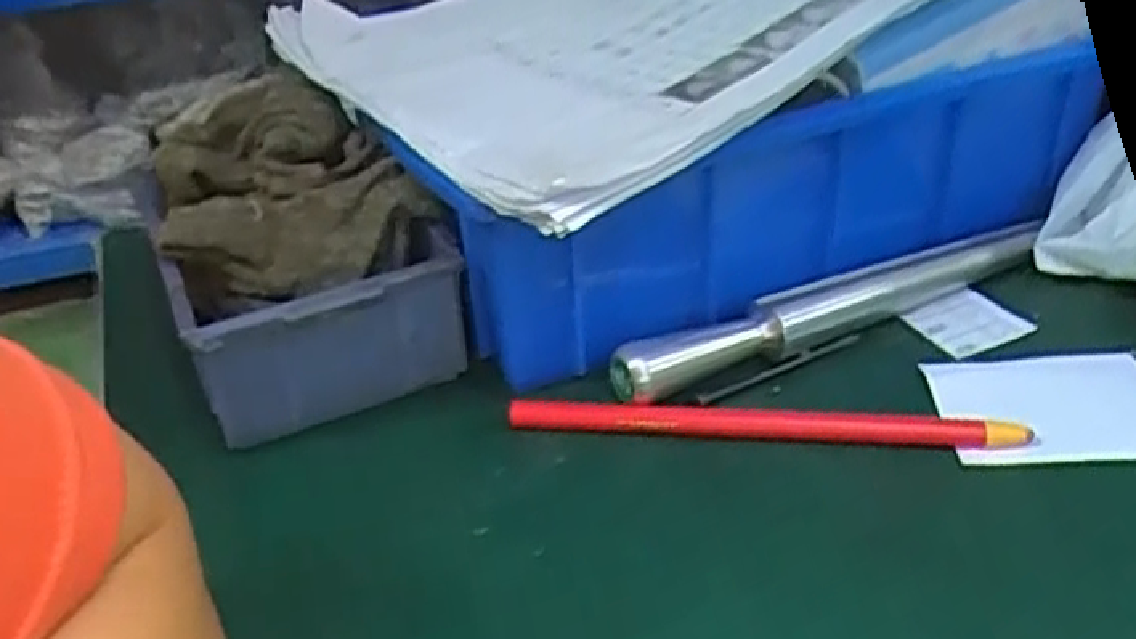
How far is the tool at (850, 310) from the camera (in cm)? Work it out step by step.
Edge pixels: (609, 381), (1034, 240)
True span across the view ≈ 16.8 cm
Apparent span = √((1034 − 609)² + (381 − 240)²) = 448 px
Focal length ≈ 1060 px
Distance = focal length × true span ÷ apparent span = 1060 × 16.8 ÷ 448 = 39.8 cm
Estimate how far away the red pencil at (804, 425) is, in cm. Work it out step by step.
Edge pixels: (506, 415), (1035, 435)
True span across the view ≈ 17.8 cm
Apparent span = √((1035 − 506)² + (435 − 415)²) = 529 px
Distance = focal length × true span ÷ apparent span = 1060 × 17.8 ÷ 529 = 35.7 cm
